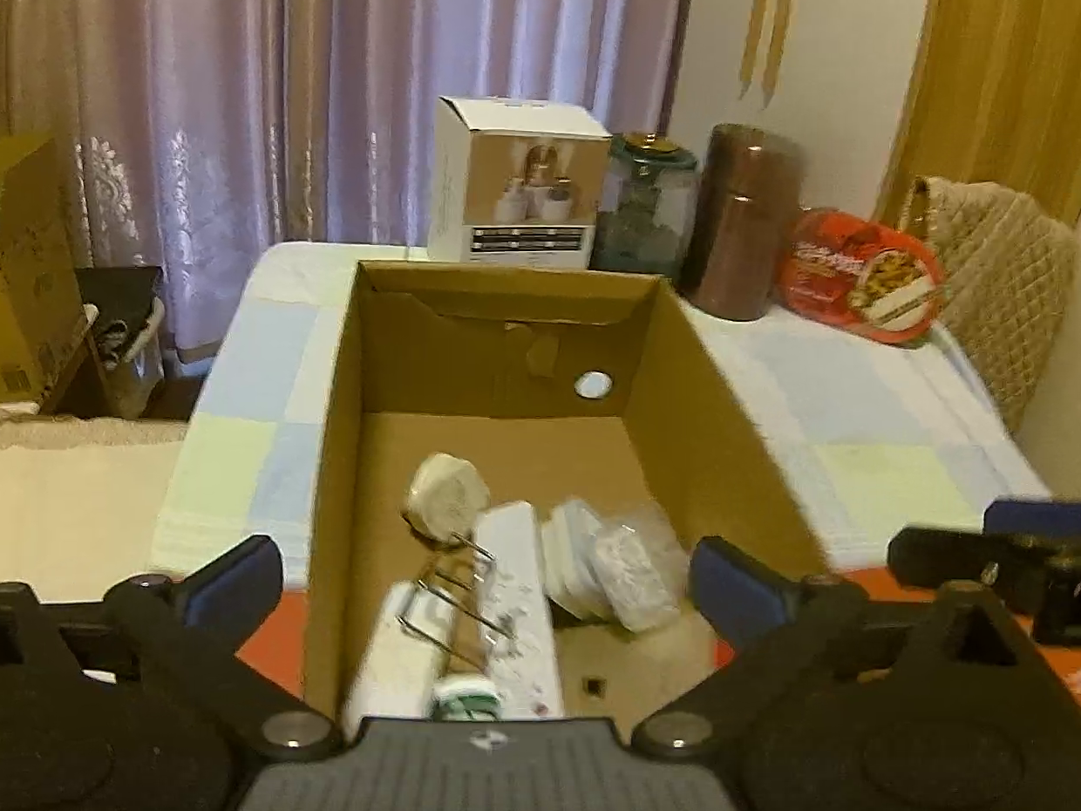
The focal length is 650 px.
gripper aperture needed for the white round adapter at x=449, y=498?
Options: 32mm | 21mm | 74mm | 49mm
49mm

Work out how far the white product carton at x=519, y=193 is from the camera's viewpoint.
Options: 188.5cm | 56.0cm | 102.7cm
56.0cm

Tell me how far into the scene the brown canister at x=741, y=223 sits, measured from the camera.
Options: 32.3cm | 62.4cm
62.4cm

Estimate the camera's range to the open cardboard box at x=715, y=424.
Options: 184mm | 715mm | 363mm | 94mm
363mm

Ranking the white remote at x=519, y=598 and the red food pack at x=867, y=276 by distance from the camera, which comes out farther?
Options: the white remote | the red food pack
the red food pack

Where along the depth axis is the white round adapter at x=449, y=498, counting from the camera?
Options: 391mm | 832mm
391mm

